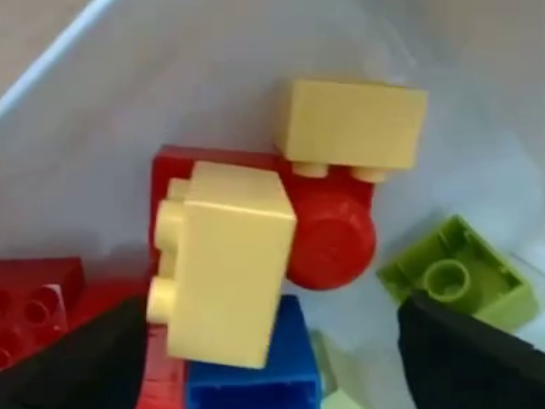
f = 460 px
Operator: camera to the light green block at (x=461, y=271) distance pls
Robot: Its depth is about 0.133 m.
Operator: camera to the yellow block at (x=222, y=266) distance pls
Robot: Its depth is about 0.090 m.
Operator: What width must the gripper clear to close on the yellow block at (x=222, y=266)?
Robot: About 0.026 m.
